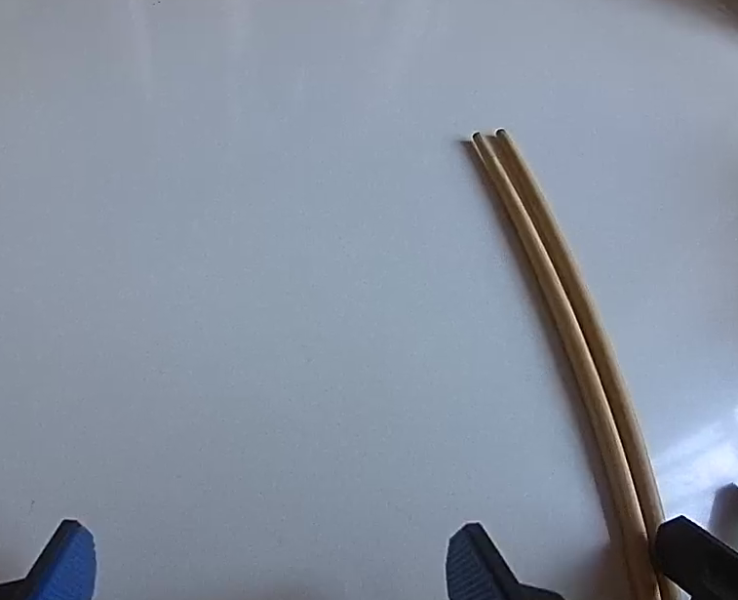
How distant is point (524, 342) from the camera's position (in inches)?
7.21

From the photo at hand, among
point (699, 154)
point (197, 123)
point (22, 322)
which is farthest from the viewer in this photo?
point (699, 154)

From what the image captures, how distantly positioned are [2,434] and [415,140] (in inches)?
6.89

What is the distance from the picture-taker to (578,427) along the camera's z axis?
0.171m

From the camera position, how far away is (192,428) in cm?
15.0

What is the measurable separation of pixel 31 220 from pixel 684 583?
0.230m

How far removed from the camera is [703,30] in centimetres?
36.2

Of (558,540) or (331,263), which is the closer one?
(558,540)

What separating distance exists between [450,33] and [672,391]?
191 millimetres

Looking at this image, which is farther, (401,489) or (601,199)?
(601,199)

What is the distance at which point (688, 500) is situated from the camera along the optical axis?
165 mm

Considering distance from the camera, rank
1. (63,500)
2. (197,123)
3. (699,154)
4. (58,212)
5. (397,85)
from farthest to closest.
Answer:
(699,154), (397,85), (197,123), (58,212), (63,500)

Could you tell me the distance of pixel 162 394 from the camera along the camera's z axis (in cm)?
15.3

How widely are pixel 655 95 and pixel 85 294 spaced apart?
29.2 cm

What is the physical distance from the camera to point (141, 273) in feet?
0.566

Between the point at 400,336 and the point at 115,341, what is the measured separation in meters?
0.083

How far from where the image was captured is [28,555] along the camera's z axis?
0.404 feet

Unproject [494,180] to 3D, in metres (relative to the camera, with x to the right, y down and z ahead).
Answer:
(0.048, -0.045, 0.218)

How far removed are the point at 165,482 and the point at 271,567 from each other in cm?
3.5

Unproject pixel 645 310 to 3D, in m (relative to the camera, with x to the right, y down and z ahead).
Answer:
(0.101, 0.001, 0.201)

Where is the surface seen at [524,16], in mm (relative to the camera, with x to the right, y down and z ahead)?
(90, -158, 299)

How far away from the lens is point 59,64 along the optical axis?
222mm

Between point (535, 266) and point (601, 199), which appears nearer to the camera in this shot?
point (535, 266)
